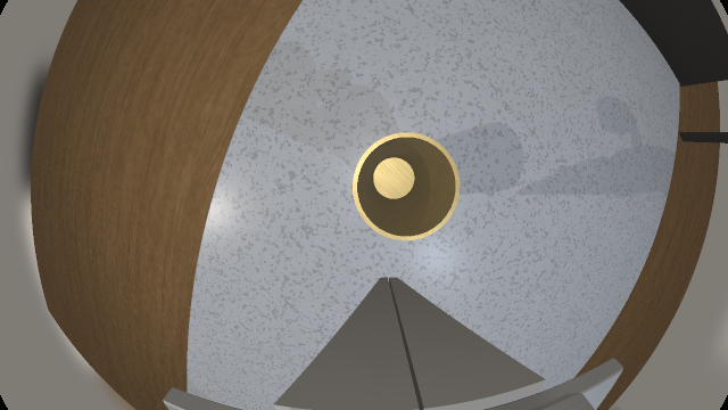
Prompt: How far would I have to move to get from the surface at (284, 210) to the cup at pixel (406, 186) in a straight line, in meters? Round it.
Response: 0.14 m

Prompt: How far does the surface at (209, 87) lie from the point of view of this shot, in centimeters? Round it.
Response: 112 cm

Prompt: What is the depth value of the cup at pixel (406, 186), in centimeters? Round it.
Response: 27 cm

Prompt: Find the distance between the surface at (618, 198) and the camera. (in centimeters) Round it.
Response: 26 cm

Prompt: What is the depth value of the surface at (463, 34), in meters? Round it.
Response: 0.24 m

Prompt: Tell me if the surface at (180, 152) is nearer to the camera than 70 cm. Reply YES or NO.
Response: NO

